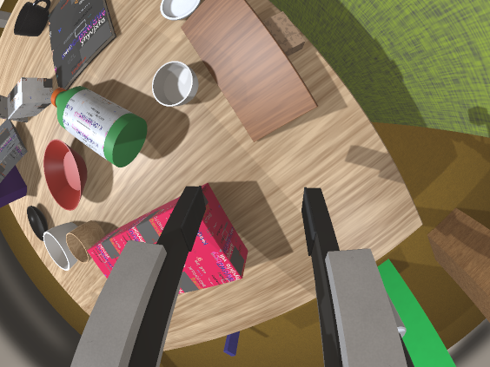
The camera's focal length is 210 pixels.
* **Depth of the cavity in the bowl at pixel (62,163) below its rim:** 3 centimeters
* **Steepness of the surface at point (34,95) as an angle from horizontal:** 90°
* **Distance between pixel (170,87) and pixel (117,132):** 8 centimeters
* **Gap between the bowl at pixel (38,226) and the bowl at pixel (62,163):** 15 centimeters
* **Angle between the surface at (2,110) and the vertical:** 33°
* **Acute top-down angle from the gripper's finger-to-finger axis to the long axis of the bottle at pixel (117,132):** 28°
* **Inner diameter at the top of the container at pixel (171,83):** 5 centimeters
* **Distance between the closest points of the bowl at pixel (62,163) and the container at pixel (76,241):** 3 centimeters
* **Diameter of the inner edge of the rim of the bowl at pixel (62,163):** 11 centimeters
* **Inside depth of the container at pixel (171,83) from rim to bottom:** 2 centimeters
